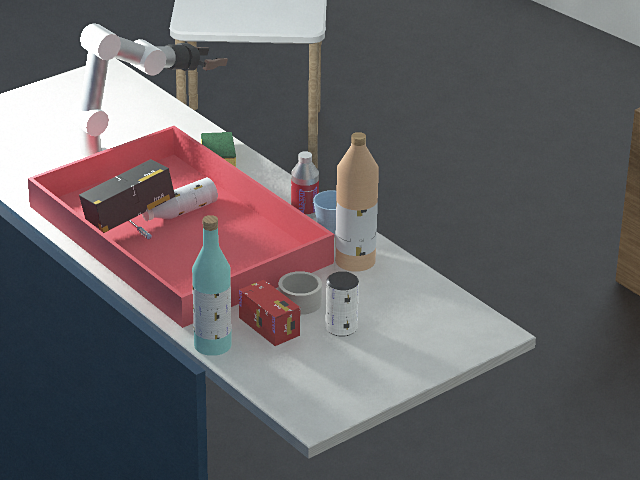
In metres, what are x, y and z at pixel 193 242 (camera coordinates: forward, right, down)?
(4.314, -0.278, 0.005)

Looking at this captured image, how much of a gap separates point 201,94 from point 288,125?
337 millimetres

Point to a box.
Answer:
(127, 195)

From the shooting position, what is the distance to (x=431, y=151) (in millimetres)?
5893

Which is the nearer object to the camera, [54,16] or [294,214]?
[294,214]

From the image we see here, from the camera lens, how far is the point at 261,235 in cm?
434.2

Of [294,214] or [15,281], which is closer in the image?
[15,281]

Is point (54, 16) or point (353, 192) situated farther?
point (54, 16)

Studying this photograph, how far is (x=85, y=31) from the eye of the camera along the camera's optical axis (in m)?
4.448

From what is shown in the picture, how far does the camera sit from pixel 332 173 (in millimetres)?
5776

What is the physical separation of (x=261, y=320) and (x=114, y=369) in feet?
1.418

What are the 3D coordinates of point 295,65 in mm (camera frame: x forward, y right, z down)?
(6350, -79, -565)

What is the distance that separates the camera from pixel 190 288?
4.162m

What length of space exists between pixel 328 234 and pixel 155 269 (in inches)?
14.95

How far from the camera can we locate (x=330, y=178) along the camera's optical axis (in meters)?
5.752

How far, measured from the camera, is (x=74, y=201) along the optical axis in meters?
4.453

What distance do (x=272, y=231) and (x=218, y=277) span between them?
507 millimetres

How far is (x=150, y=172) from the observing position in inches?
169.82
